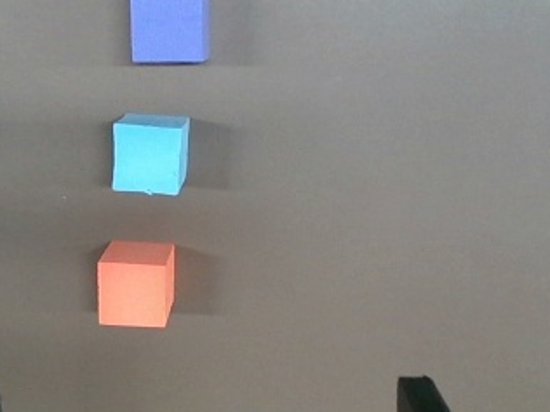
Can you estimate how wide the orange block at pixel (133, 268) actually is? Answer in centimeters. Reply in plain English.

Approximately 6.7cm.

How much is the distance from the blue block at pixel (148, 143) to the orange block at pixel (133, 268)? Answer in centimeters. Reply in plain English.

My estimate is 11.6cm.

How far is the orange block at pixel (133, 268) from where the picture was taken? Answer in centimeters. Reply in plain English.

The camera is 60.1cm from the orange block at pixel (133, 268).

